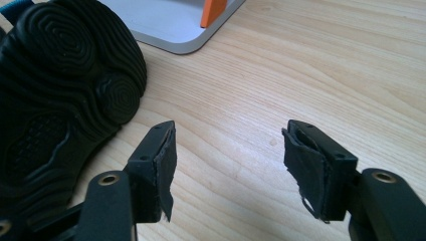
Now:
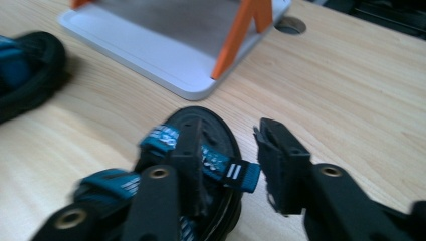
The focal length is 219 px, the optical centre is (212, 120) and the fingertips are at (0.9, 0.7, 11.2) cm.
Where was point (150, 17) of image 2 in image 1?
out of view
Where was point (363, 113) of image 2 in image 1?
[382, 43]
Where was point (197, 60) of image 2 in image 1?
[185, 13]
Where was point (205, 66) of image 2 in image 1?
[194, 18]
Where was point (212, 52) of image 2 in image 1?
[200, 3]
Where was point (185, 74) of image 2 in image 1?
[172, 27]
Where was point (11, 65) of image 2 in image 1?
out of view
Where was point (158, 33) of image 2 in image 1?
out of view
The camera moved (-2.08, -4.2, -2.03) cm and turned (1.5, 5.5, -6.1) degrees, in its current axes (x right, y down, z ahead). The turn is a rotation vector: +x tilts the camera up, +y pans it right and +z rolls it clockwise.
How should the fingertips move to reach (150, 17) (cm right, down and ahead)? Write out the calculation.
Same point in image 1: out of view, so can't triangulate
Depth ≈ 30.5 cm
Right of the camera ≈ -8.8 cm
Down from the camera ≈ -14.4 cm
From the fingertips = (right, down, depth) - fingertips = (-8.8, -14.4, 30.5) - (0.9, 0.7, 11.2) = (-9.7, -15.1, 19.3) cm
Would the fingertips close on that exact spot? no
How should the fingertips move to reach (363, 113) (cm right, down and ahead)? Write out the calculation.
Same point in image 1: (382, 43)
Lens distortion: small
Corrected for the turn = (382, 43) rotated by (-1.5, -5.5, 6.1) degrees = (356, 70)
Disparity in y = 70 - 113 = -43 px
Pixels from centre = 70 - 120 = -50 px
Depth = (focal length × move down - pixels from centre × move ahead) / disparity = (219 × (-4.2) - (-50) × (-2.03)) / (-43) = (-919.8 - 101.5) / (-43) = -1021.3 / (-43) = 23.8 cm
Right of the camera ≈ 16.6 cm
Down from the camera ≈ -0.7 cm
From the fingertips = (right, down, depth) - fingertips = (16.6, -0.7, 23.8) - (0.9, 0.7, 11.2) = (15.7, -1.4, 12.6) cm
Would the fingertips close on that exact spot? no
